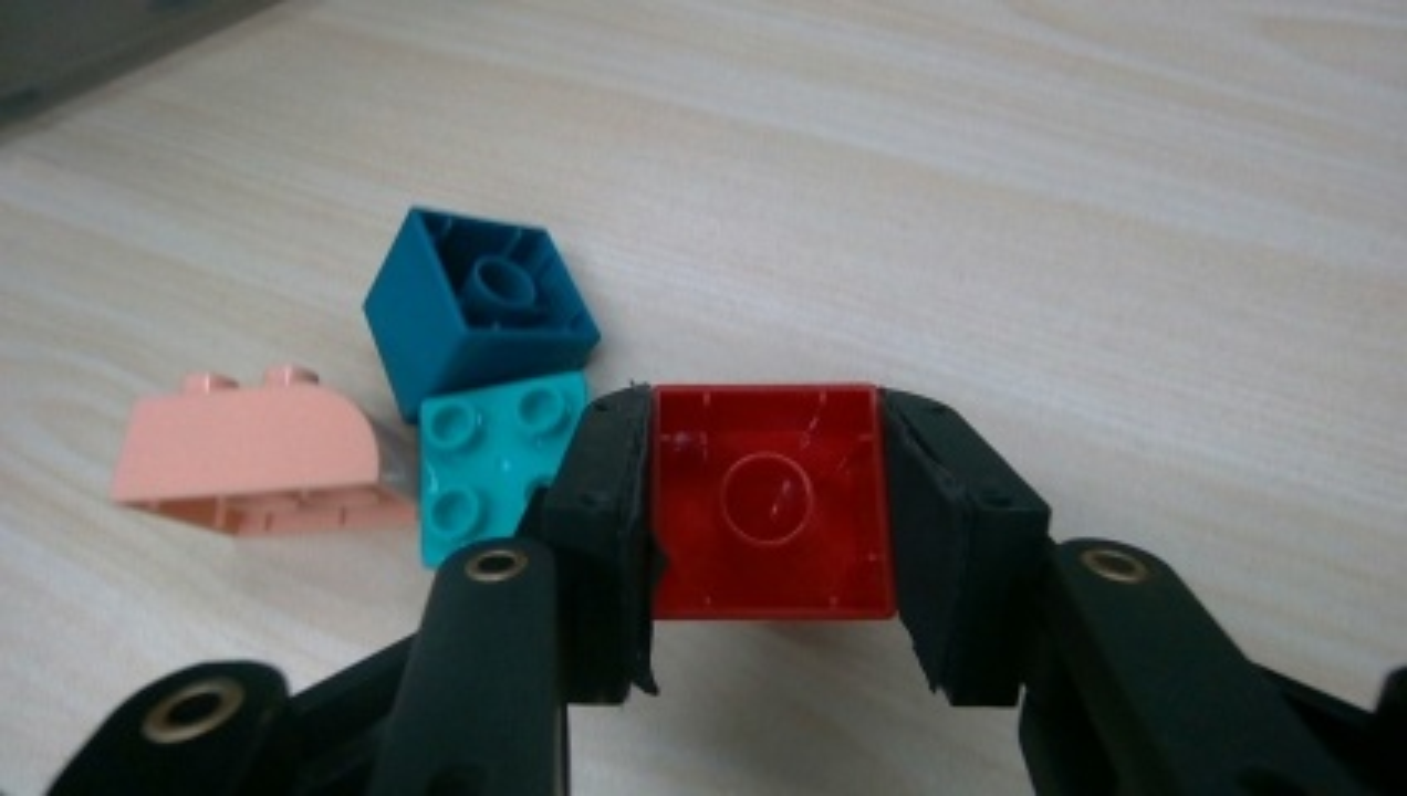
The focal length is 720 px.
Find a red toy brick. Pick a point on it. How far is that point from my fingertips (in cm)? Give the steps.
Where the fingertips would meet: at (759, 439), depth ≈ 11.2 cm
Red toy brick: at (771, 502), depth ≈ 9.9 cm
Ahead = object depth − fingertip depth = 9.9 − 11.2 = -1.3 cm
Right of the fingertips ≈ 0.1 cm
Down from the fingertips ≈ 0.8 cm
Distance = √(ahead² + right² + down²) = √((-1.3)² + 0.1² + 0.8²) = 1.5 cm
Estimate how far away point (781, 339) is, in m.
0.154
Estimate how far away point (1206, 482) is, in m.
0.135
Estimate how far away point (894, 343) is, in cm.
15.1
